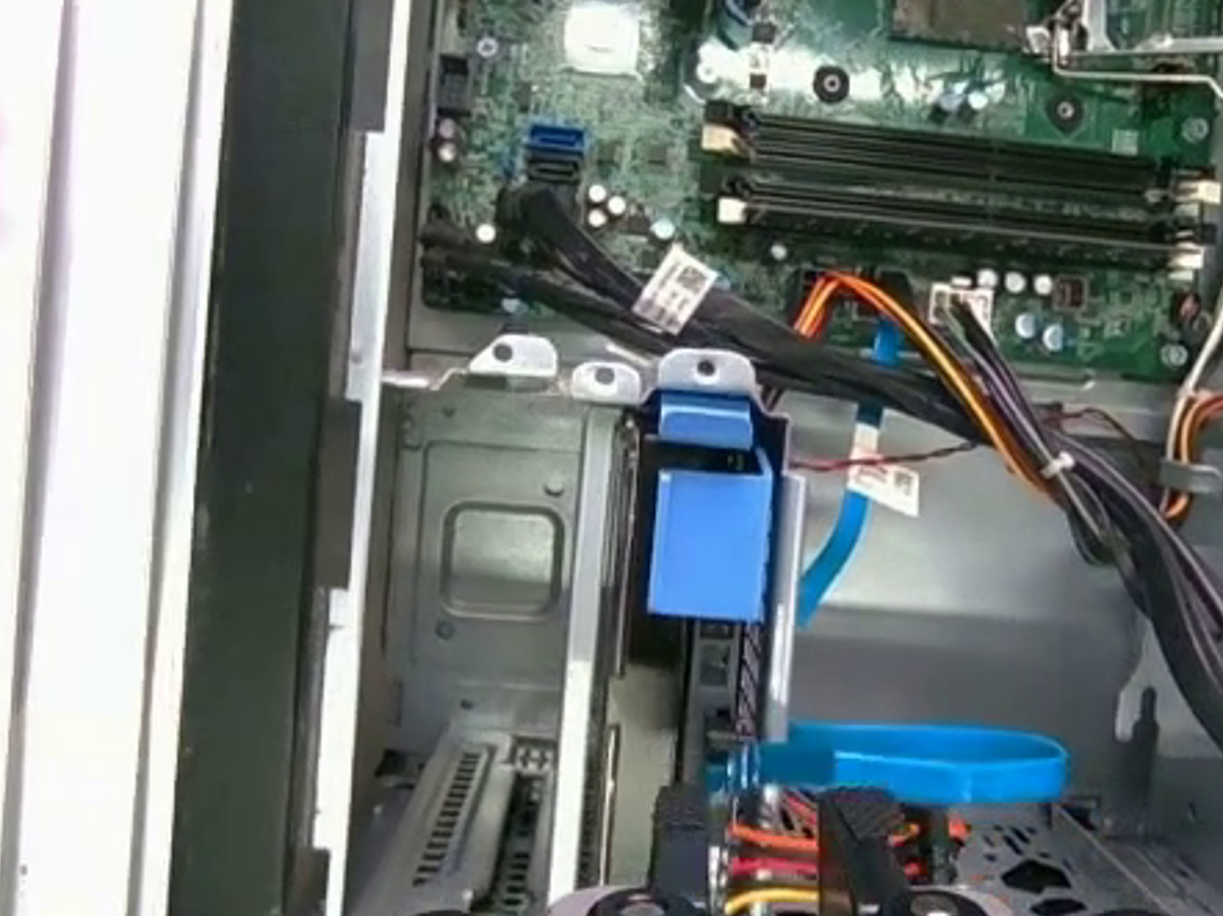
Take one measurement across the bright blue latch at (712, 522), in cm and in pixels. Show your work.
Actual span: about 4.1 cm
Endpoints: (706, 619), (720, 396)
Span in pixels = sqrt((720 - 706)^2 + (619 - 396)^2) = 223 px
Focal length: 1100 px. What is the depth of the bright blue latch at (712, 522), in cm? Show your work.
Distance = focal length * actual span / span in pixels = 1100 * 4.1 / 223 = 20.2 cm
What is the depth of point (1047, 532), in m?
0.37
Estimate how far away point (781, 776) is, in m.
0.20
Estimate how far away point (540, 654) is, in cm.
35.3
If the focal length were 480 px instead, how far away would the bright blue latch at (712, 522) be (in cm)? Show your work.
Distance = focal length * actual span / span in pixels = 480 * 4.1 / 223 = 8.8 cm
